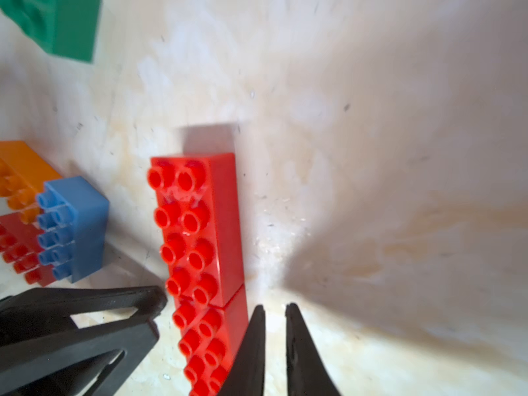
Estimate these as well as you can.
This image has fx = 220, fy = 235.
How far must the end effector travel sideways and vertically to aim directly at the blue brick at 74,219 (cm)? Answer in JSON. Positive means right and down.
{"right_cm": -12.3, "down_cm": -1.4}
quick check: the green lego brick at 58,23 left or right of the tool tip
Answer in JSON.
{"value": "left"}
How far is the blue brick at 74,219 from where the picture was taken (cm)? Answer in JSON.
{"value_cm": 13.7}
